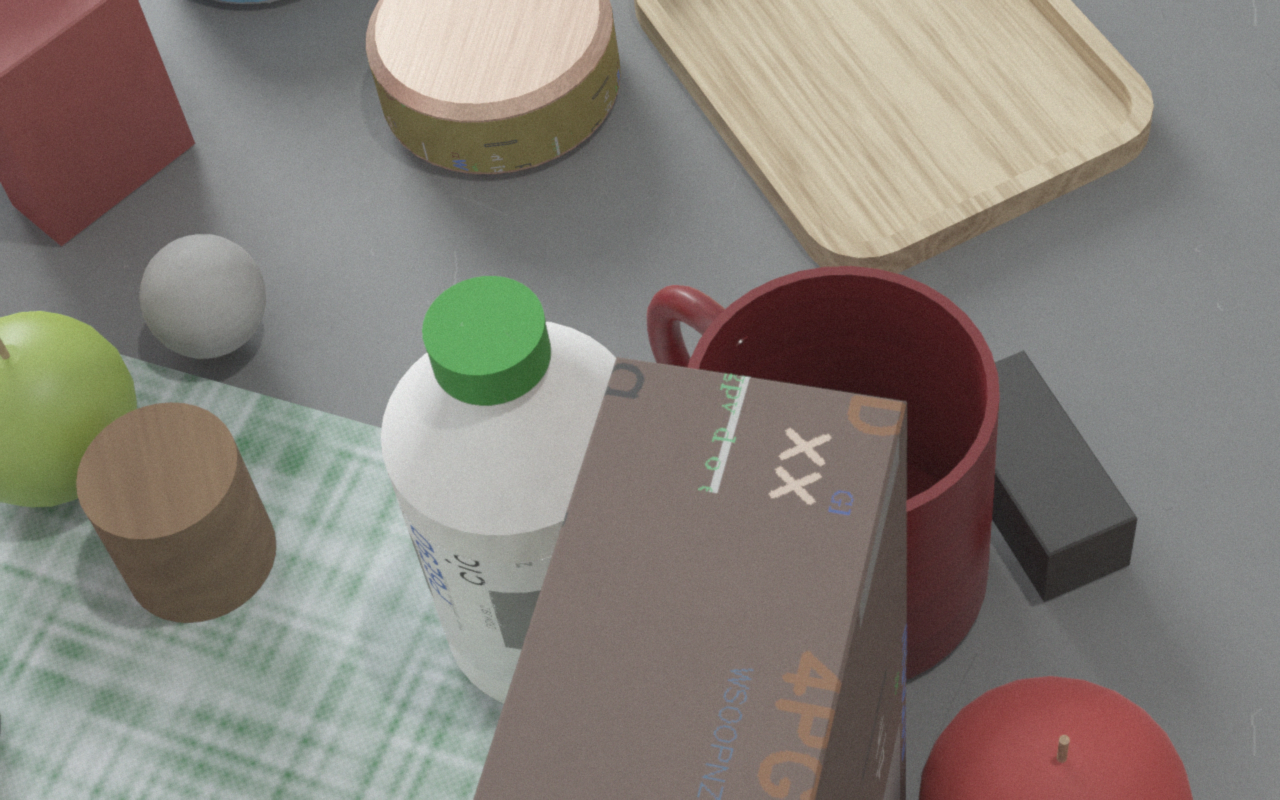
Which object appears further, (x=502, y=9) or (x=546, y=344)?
(x=502, y=9)

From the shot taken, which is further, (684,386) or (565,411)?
(565,411)

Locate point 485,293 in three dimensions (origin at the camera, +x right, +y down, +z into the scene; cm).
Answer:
(-3.8, -2.6, 53.3)

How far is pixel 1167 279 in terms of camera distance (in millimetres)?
693

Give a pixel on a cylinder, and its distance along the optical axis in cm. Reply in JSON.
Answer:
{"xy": [177, 511], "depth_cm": 61.7}

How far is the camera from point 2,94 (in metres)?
0.689

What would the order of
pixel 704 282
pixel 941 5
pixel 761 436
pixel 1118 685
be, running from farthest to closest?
pixel 941 5, pixel 704 282, pixel 1118 685, pixel 761 436

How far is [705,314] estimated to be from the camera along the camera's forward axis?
1.967 feet

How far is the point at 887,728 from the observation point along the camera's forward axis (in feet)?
1.657

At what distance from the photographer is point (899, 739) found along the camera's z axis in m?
0.541

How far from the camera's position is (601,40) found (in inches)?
28.82

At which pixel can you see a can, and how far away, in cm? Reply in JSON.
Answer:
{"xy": [493, 78], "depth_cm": 72.4}

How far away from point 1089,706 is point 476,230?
0.285m

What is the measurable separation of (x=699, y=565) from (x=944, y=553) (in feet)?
0.554

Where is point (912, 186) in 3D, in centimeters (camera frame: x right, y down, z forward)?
(9.0, -7.1, 72.1)

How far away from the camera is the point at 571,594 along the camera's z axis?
41.7 cm

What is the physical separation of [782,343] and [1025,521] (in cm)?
8.6

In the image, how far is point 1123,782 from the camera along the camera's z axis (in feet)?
1.742

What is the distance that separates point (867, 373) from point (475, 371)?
148 millimetres
